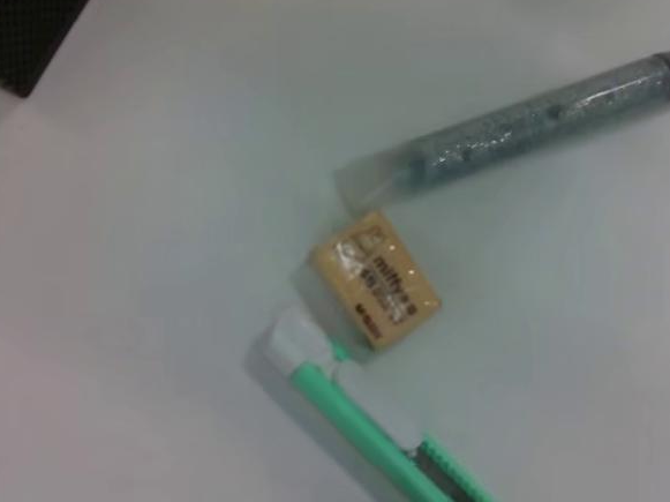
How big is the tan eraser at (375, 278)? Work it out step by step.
Real size ≈ 3.1 cm
Edges: (343, 231), (410, 330)
Size in the image = √((410 − 343)² + (330 − 231)²) = 120 px
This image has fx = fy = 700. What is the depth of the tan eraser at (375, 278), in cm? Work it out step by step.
Depth = focal length × real size ÷ size in the image = 700 × 3.1 ÷ 120 = 18.1 cm
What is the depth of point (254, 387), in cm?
18.9
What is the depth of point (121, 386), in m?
0.186
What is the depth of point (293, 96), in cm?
20.1
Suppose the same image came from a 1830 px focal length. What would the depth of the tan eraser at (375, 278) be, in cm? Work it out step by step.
Depth = focal length × real size ÷ size in the image = 1830 × 3.1 ÷ 120 = 47.3 cm
